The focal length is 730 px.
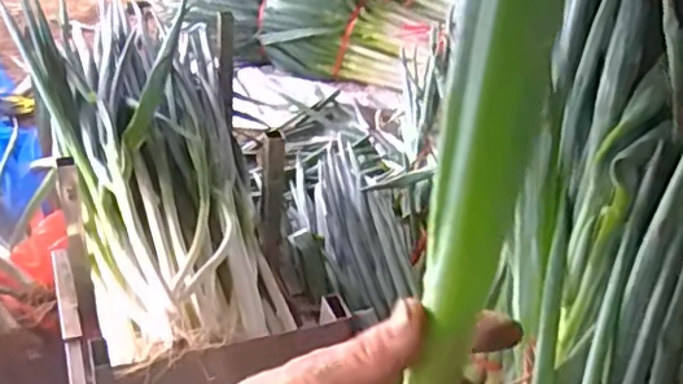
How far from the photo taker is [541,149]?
2.705 ft

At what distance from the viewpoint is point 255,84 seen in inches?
75.85

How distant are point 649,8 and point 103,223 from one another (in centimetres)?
67.4

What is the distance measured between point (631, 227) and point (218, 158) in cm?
51.8

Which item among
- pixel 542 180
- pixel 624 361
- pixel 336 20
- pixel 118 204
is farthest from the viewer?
pixel 336 20

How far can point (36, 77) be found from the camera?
1043 millimetres

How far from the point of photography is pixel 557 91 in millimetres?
827

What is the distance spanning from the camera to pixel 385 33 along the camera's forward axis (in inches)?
74.95

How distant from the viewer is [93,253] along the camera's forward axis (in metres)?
0.925

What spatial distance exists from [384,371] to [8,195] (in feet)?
4.117

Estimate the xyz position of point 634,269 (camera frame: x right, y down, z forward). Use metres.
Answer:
(0.279, 0.074, 0.756)

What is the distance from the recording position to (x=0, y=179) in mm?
1360

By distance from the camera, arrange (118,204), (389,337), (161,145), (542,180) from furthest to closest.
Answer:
(161,145)
(118,204)
(542,180)
(389,337)

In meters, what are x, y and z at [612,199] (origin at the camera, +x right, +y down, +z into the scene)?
(0.263, 0.006, 0.766)

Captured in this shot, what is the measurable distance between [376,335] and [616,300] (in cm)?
54.1

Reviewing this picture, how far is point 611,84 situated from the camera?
80.3 centimetres

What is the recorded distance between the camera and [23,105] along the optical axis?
5.646 ft

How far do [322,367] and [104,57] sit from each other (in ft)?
3.138

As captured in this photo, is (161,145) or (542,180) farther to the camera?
(161,145)

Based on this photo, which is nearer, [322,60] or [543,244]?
[543,244]

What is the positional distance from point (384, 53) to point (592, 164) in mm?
1187

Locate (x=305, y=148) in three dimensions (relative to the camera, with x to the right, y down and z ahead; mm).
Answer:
(-86, -99, 1668)

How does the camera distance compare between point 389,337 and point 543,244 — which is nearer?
point 389,337
